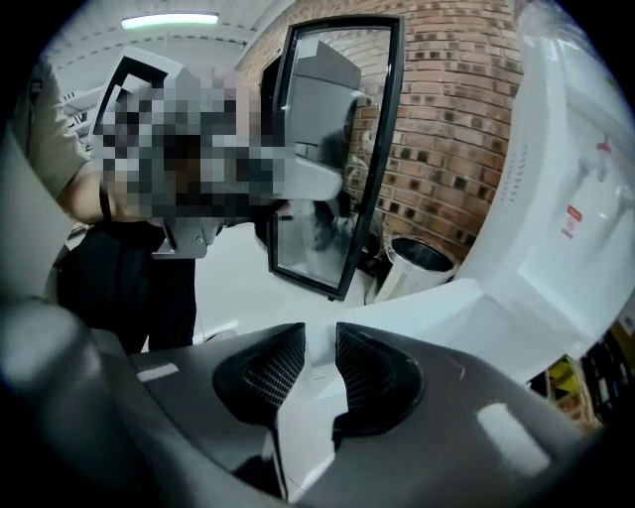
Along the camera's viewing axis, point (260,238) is 913 millimetres out.
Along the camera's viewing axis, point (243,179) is 81 millimetres out.
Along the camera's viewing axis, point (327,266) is 620 millimetres out.
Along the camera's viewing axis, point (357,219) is 444 millimetres out.
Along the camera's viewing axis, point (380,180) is 358 millimetres out.
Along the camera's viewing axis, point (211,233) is 110 millimetres out.
